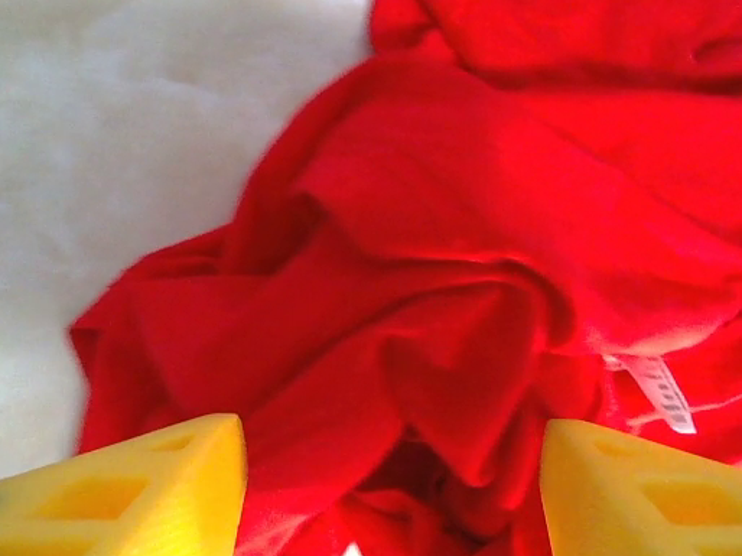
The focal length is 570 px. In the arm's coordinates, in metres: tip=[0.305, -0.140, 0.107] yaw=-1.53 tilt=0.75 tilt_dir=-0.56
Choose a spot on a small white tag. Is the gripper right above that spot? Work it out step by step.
Small white tag: at (656, 392)
Where the gripper would land: (335, 422)
Gap right in the image ≈ 0.107 m
Gap up in the image ≈ 0.000 m
Image right, in the arm's axes = (cos(yaw), sin(yaw)) = (cos(-1.53), sin(-1.53)) = (0.041, -0.999)
Image up, in the arm's axes = (-sin(yaw), cos(yaw)) = (0.999, 0.041)
Move = gap right * image right + gap up * image up = 0.107 * (0.041, -0.999) + 0.000 * (0.999, 0.041) = (0.004, -0.107) m
Target = tip + move = (0.305, -0.140) + (0.004, -0.107) = (0.309, -0.247) m
Length of the move = sqrt(0.004^2 + (-0.107)^2) = 0.107 m
Lined up (within 0.02 m)? 0.107 >= 0.02, so no
